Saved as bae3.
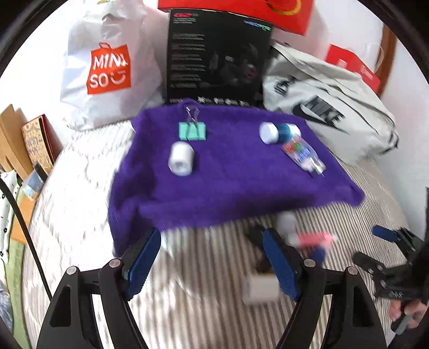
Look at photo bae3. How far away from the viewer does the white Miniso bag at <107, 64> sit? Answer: 16.8 cm
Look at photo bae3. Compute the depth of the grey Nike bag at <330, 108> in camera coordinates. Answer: 25.8 cm
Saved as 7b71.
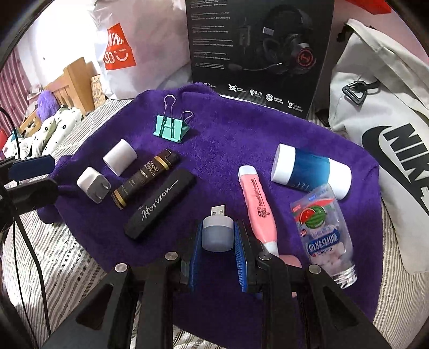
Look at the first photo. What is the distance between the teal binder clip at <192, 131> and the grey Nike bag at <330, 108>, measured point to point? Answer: 29.8 cm
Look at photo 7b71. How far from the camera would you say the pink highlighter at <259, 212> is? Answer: 11.3 cm
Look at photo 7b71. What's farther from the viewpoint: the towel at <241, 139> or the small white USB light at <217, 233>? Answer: the towel
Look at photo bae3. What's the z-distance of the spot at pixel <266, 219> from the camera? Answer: 19.3 cm
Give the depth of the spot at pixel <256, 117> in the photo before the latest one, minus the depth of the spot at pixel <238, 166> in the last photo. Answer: 13.9 cm
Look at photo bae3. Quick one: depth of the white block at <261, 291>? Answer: 12.0 cm
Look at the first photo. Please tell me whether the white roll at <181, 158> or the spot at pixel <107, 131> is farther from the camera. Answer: the spot at pixel <107, 131>
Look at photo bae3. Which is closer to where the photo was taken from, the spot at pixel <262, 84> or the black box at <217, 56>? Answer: the black box at <217, 56>
